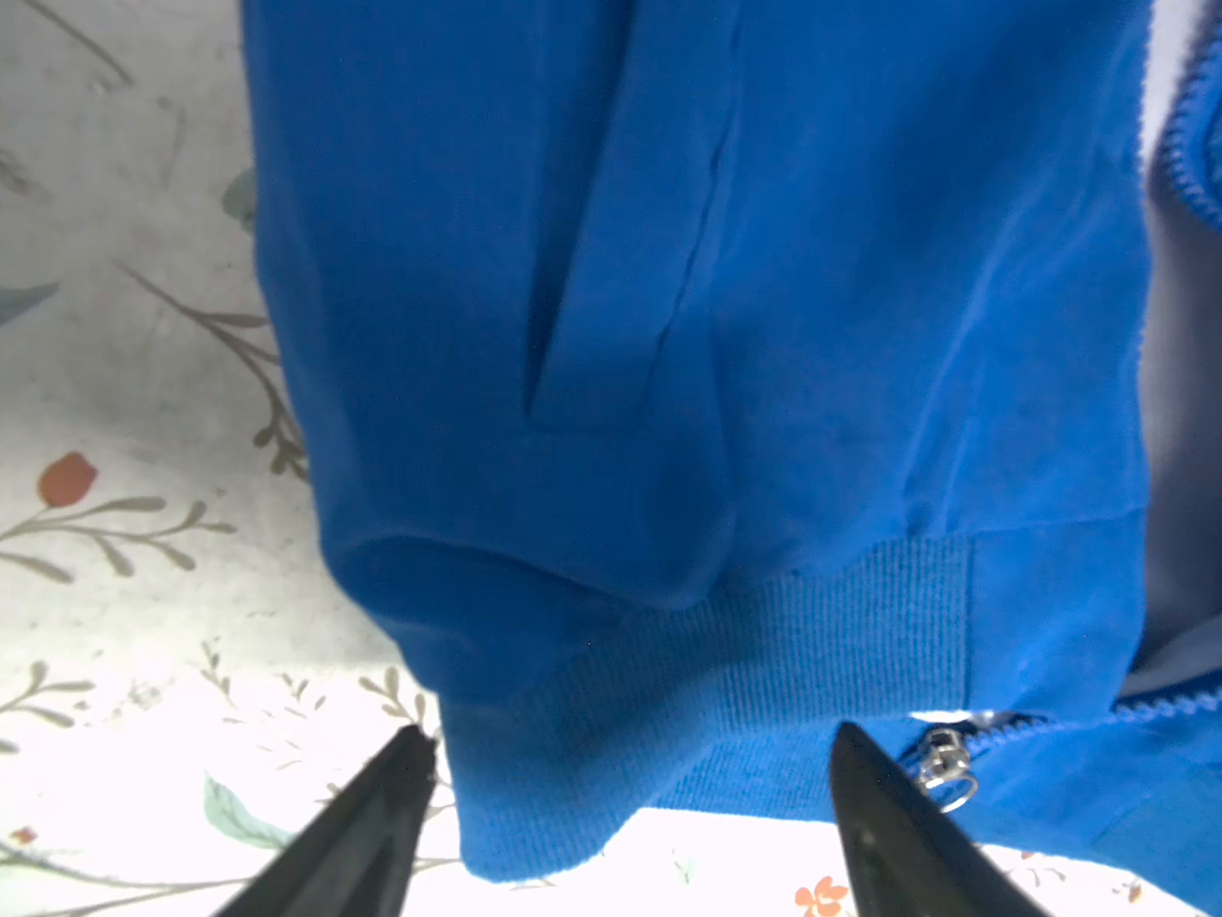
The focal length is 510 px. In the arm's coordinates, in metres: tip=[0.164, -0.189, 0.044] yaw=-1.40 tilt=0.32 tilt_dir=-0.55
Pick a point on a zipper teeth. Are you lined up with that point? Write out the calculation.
Zipper teeth: at (1188, 125)
Going straight down, the gripper lands at: (597, 647)
Offset right in the picture ≈ 0.134 m
Offset up in the picture ≈ 0.112 m
Picture right, in the arm's axes = (cos(yaw), sin(yaw)) = (cos(-1.40), sin(-1.40)) = (0.170, -0.985)
Picture up, in the arm's axes = (-sin(yaw), cos(yaw)) = (0.985, 0.170)
Move = offset right · picture right + offset up · picture up = 0.134 · (0.170, -0.985) + 0.112 · (0.985, 0.170) = (0.133, -0.113) m
Target = tip + move = (0.164, -0.189) + (0.133, -0.113) = (0.297, -0.302) m
Distance to move = √(0.133² + (-0.113)²) = 0.175 m
Lined up (within 0.02 m)? 0.175 ≥ 0.02, so no
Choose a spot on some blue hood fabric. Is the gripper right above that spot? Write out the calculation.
Blue hood fabric: at (704, 278)
Going straight down, the gripper lands at: (597, 647)
Offset right in the picture ≈ 0.014 m
Offset up in the picture ≈ 0.078 m
Picture right, in the arm's axes = (cos(yaw), sin(yaw)) = (cos(-1.40), sin(-1.40)) = (0.170, -0.985)
Picture up, in the arm's axes = (-sin(yaw), cos(yaw)) = (0.985, 0.170)
Move = offset right · picture right + offset up · picture up = 0.014 · (0.170, -0.985) + 0.078 · (0.985, 0.170) = (0.079, -0.001) m
Target = tip + move = (0.164, -0.189) + (0.079, -0.001) = (0.243, -0.190) m
Distance to move = √(0.079² + (-0.001)²) = 0.079 m
Lined up (within 0.02 m)? 0.079 ≥ 0.02, so no
